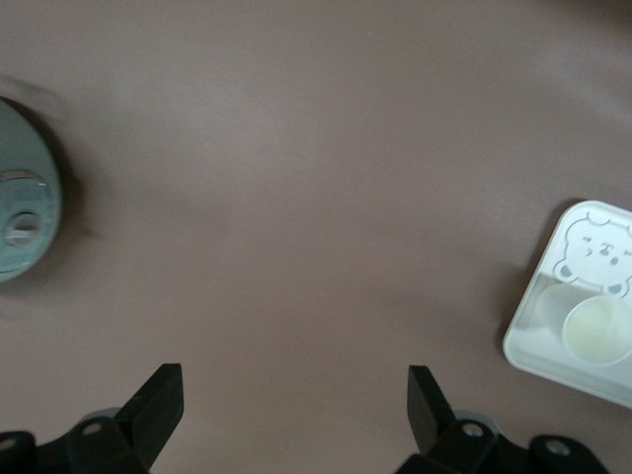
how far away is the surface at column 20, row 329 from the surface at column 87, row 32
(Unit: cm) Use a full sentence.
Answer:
The straight-line distance between the surface at column 87, row 32 and the surface at column 20, row 329 is 41.6 centimetres.
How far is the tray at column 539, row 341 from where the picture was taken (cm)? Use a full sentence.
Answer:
The z-distance from the camera to the tray at column 539, row 341 is 47.1 centimetres.
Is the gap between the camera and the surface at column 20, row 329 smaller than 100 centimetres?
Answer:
Yes
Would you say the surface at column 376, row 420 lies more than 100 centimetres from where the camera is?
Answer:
No
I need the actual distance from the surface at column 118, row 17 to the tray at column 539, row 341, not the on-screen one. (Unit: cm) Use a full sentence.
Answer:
The straight-line distance between the surface at column 118, row 17 and the tray at column 539, row 341 is 65.1 centimetres.
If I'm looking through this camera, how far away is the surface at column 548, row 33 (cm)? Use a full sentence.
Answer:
In this image, the depth of the surface at column 548, row 33 is roughly 42.4 centimetres.
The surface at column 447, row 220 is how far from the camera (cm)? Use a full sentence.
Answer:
Measured from the camera, the surface at column 447, row 220 is 46.7 centimetres away.
